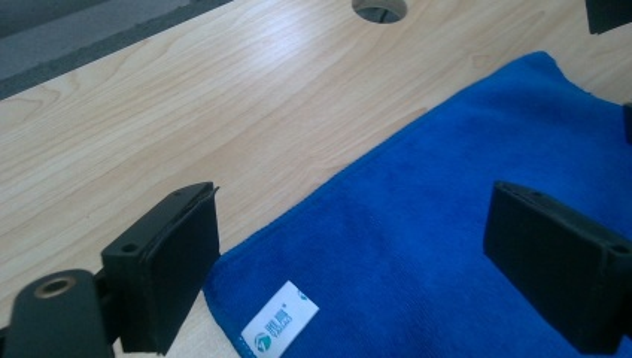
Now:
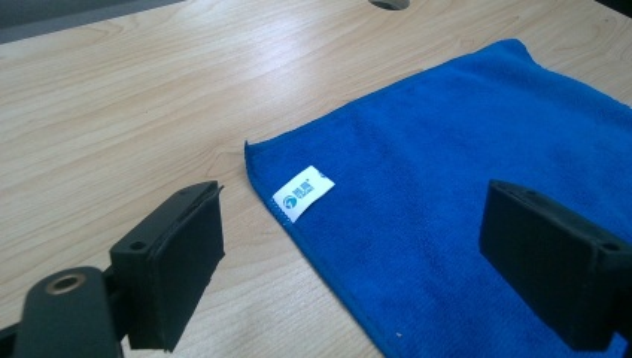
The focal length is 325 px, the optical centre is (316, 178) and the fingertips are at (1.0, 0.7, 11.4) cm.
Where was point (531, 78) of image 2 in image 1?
[562, 105]
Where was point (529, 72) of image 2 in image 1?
[560, 96]
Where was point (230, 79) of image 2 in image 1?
[189, 154]
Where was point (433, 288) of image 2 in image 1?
out of view
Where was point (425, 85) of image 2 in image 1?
[431, 134]
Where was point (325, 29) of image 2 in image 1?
[305, 62]
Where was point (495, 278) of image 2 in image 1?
out of view
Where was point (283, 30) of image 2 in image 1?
[254, 71]
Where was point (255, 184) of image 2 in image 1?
[219, 317]
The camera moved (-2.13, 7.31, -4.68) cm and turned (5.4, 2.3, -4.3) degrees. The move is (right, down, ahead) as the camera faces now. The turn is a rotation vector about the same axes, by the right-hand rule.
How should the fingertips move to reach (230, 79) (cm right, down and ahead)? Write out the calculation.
In image 1: (189, 154)
Lens distortion: small
Without the rotation = (189, 154) rotated by (-5.4, -2.3, 4.3) degrees = (175, 174)
Disparity in y = 174 - 79 = 95 px
Pixels from centre = 174 - 178 = -4 px
Depth = (focal length * move down - pixels from centre * move ahead) / disparity = (325 * 7.31 - (-4) * (-4.68)) / 95 = (2375.75 - 18.72) / 95 = 2357.03 / 95 = 24.8 cm
Right of the camera = (x - centre x) * depth / focal length = (230 - 316) * 24.8 / 325 = -6.6 cm
Down from the camera = (y - centre y) * depth / focal length = (79 - 178) * 24.8 / 325 = -7.6 cm
Offset = (right, down, depth) - fingertips = (-6.6, -7.6, 24.8) - (1.0, 0.7, 11.4) = (-7.6, -8.3, 13.4) cm
Is that point where the fingertips would close? no
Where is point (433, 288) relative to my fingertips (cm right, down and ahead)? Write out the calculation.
In image 1: out of view, so can't triangulate
Estimated depth ≈ 17.0 cm
Right of the camera = (x - centre x) * depth / focal length = (433 - 316) * 17.0 / 325 = 6.1 cm
Down from the camera = (y - centre y) * depth / focal length = (288 - 178) * 17.0 / 325 = 5.8 cm
Offset = (right, down, depth) - fingertips = (6.1, 5.8, 17.0) - (1.0, 0.7, 11.4) = (5.1, 5.1, 5.6) cm
Is that point where the fingertips would close? no
